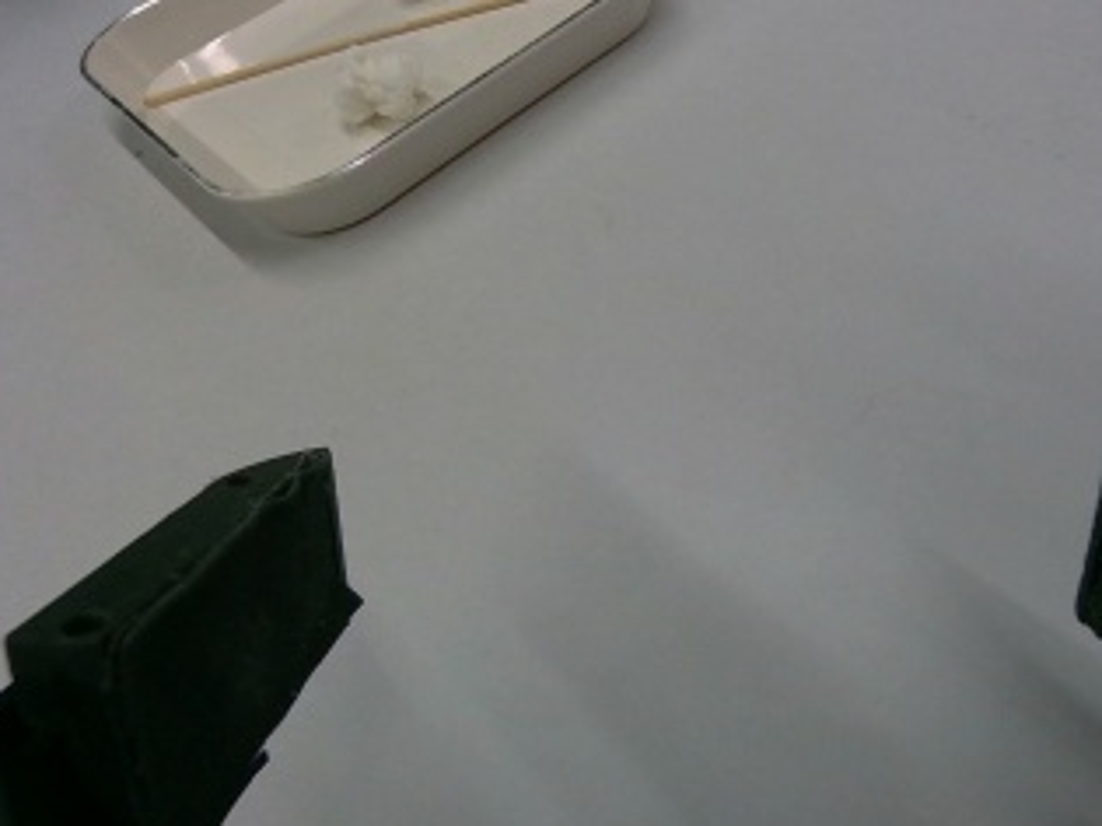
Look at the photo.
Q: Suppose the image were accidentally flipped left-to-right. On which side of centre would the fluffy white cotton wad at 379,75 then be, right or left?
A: Right
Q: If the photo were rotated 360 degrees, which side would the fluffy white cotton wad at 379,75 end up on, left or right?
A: Left
